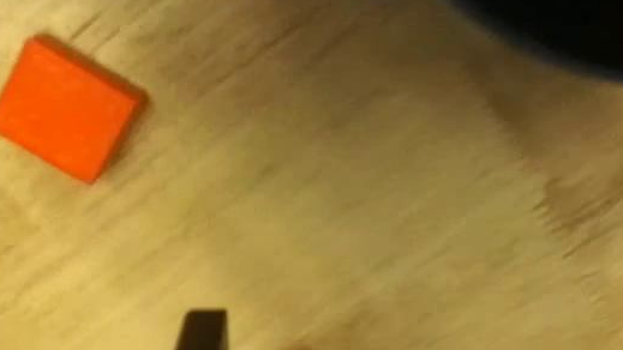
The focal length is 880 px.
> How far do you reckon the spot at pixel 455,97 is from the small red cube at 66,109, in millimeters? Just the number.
110
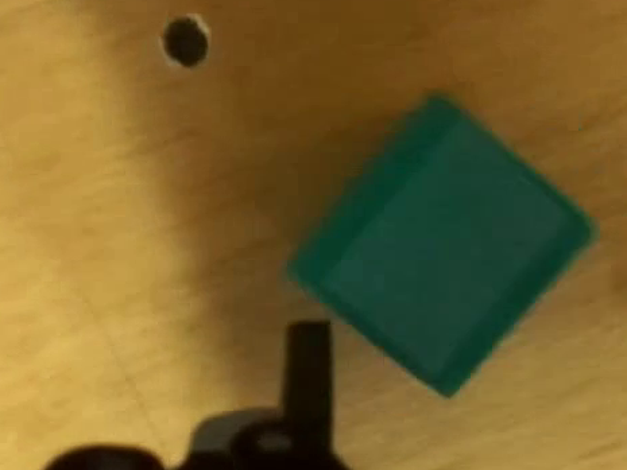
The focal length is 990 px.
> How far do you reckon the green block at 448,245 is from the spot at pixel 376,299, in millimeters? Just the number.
16
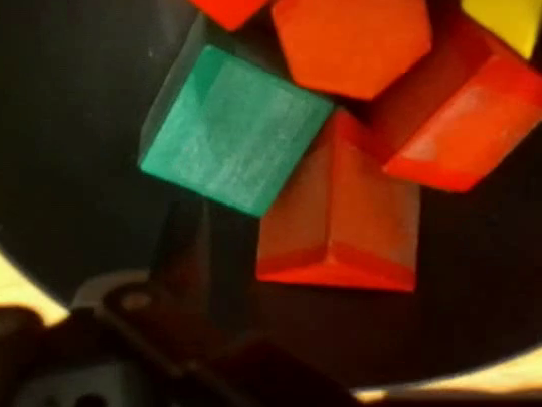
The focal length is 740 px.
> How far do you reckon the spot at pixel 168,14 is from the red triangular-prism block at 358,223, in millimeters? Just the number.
77
